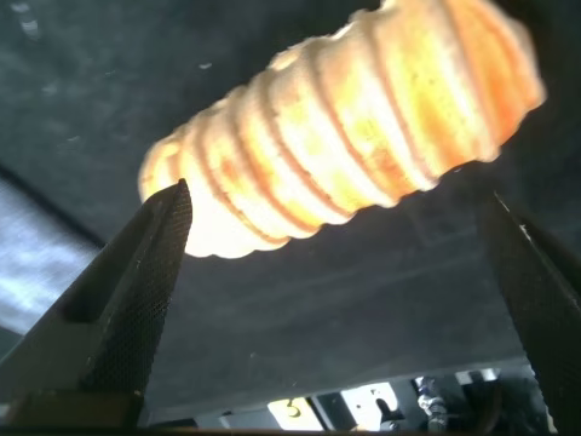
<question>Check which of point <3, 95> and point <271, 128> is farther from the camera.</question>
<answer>Point <3, 95> is deeper.</answer>
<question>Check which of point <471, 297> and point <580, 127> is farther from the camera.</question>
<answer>Point <471, 297> is deeper.</answer>
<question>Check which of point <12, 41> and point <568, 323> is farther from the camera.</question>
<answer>Point <12, 41> is deeper.</answer>
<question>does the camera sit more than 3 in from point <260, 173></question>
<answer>Yes</answer>
